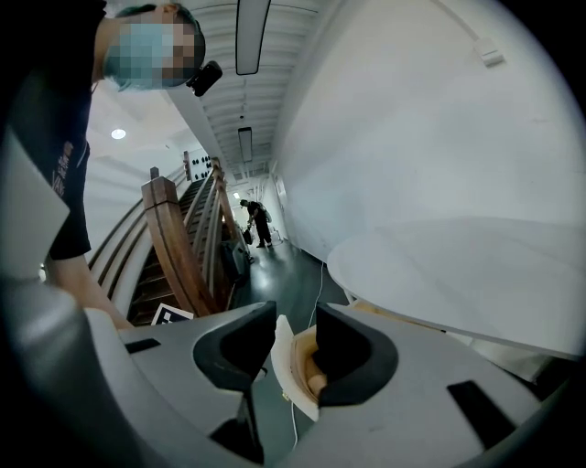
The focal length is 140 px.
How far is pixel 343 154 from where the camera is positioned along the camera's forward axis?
38.37 inches

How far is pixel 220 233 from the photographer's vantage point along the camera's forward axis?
2047mm

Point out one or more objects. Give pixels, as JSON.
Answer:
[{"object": "drawer", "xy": [285, 366]}]

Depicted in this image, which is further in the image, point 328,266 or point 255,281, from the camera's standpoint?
point 255,281

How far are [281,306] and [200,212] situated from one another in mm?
1393

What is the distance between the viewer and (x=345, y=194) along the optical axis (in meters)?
1.129

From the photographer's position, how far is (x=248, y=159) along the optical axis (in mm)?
2766

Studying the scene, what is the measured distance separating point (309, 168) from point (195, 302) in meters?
1.717

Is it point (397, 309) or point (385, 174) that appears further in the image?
point (385, 174)

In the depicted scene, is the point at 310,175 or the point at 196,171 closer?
the point at 310,175

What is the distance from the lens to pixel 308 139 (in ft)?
4.551

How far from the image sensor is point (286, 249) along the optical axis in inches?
140.86

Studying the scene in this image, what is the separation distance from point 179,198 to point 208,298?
12.025 feet

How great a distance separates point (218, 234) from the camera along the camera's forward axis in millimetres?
1954

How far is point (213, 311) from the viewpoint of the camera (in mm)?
777

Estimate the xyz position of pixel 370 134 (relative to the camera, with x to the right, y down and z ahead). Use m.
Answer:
(0.464, -0.610, 0.681)

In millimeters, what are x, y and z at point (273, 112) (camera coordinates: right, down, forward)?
(-357, -1995, 1834)

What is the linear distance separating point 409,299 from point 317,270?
76.99 inches
